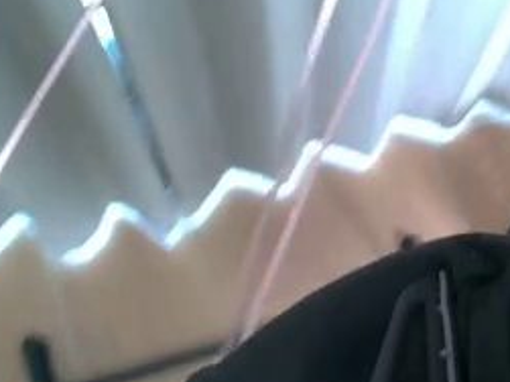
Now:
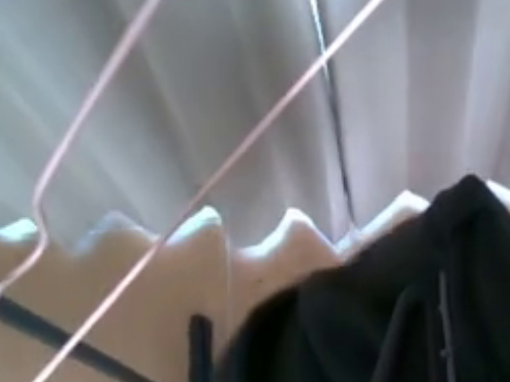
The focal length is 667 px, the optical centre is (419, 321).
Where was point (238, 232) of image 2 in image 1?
[55, 237]
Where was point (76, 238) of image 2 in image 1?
out of view
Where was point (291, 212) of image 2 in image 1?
[113, 207]
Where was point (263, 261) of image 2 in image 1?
[90, 266]
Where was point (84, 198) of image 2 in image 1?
out of view
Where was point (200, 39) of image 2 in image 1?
out of view
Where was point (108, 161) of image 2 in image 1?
out of view
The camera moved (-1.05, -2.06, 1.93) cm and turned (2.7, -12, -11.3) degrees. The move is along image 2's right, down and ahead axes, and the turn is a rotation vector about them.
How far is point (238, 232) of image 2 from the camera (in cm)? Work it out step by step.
Match in image 1: (55, 237)
Lens distortion: small
Corrected for the turn = (55, 237) rotated by (-2.7, 12, 11.3) degrees = (239, 224)
Disparity in y = 224 − 232 = -8 px, too small to triangulate
Depth ≈ 133.5 cm
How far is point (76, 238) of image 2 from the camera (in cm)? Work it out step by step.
Match in image 1: out of view, so can't triangulate
Depth ≈ 138.4 cm
